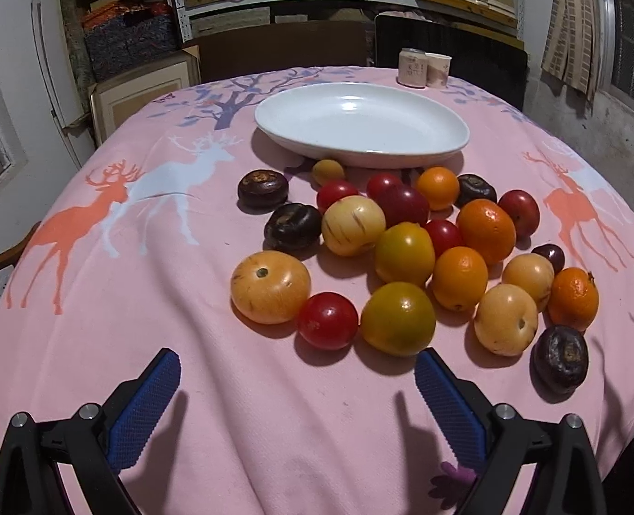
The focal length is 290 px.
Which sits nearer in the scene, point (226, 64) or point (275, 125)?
point (275, 125)

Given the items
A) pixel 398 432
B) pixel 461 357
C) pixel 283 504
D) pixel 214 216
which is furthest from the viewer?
pixel 214 216

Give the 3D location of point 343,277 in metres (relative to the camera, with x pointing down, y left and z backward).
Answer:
(0.013, -0.016, -0.179)

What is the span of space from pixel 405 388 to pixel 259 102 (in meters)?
0.472

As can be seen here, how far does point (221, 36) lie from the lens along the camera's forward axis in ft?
3.372

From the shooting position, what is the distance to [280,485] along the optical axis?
86 millimetres

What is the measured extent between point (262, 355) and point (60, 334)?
15.2 cm

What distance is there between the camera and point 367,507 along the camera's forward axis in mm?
84

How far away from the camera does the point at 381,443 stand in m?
0.107

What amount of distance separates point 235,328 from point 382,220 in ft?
0.342

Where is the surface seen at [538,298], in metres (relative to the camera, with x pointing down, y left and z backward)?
(0.023, -0.135, -0.134)

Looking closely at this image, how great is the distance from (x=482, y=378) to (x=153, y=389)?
0.511 ft

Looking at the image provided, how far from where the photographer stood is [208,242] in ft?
0.641

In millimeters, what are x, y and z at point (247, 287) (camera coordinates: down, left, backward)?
(15, 36, -144)

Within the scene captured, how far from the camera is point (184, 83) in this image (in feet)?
3.603

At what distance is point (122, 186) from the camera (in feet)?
0.887

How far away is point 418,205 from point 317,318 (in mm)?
107

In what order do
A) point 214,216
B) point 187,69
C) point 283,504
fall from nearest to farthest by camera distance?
1. point 283,504
2. point 214,216
3. point 187,69

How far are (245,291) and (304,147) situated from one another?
155mm

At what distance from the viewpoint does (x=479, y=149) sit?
322mm

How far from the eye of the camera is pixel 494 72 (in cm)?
115.1

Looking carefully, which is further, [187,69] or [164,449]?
[187,69]

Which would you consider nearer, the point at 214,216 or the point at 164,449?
the point at 164,449
